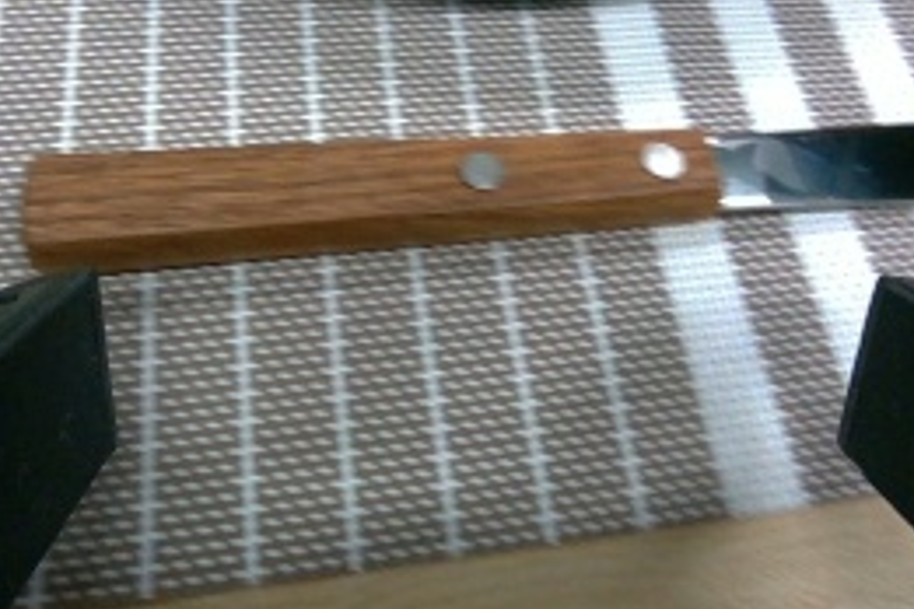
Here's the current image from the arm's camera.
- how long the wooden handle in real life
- about 9.7 centimeters
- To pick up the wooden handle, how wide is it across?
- about 1.5 centimeters
